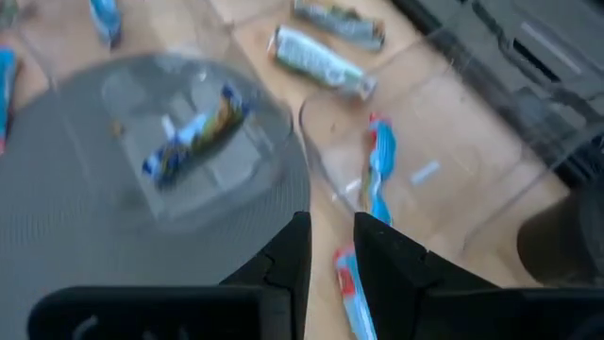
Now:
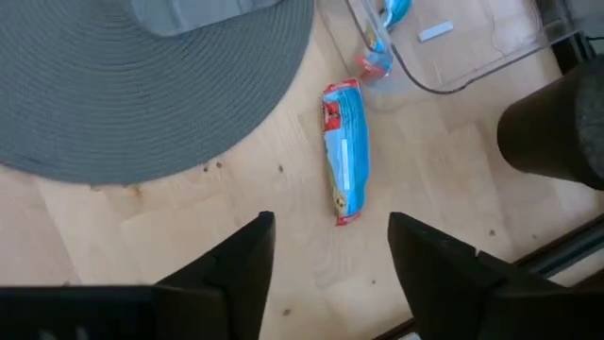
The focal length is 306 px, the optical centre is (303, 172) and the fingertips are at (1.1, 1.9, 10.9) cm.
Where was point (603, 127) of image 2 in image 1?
out of view
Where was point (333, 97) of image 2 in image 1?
[342, 262]
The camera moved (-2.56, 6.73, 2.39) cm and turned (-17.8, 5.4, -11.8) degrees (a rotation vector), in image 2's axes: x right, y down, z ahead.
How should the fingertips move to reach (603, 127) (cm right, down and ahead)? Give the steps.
Same point in image 1: out of view, so can't triangulate
Depth ~ 22.8 cm
Right of the camera ~ 22.7 cm
Down from the camera ~ -3.3 cm
From the fingertips = (right, down, depth) - fingertips = (22.7, -3.3, 22.8) - (1.1, 1.9, 10.9) = (21.6, -5.2, 11.9) cm
Between the fingers? no
